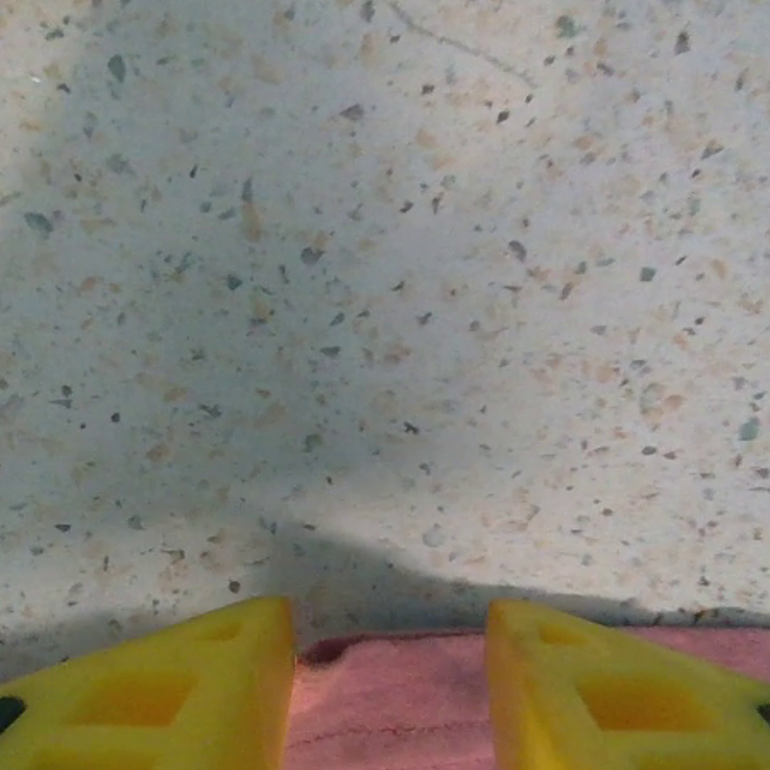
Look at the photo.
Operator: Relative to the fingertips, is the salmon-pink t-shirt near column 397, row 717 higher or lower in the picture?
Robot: In the picture, the salmon-pink t-shirt near column 397, row 717 appears lower than the fingertips.
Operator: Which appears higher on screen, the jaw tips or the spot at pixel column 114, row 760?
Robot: The jaw tips are higher in the photo.
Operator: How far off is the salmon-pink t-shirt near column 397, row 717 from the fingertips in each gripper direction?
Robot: The fingertips need to go 0.1 inches to the right, 1.2 inches down and 0.4 inches forward.
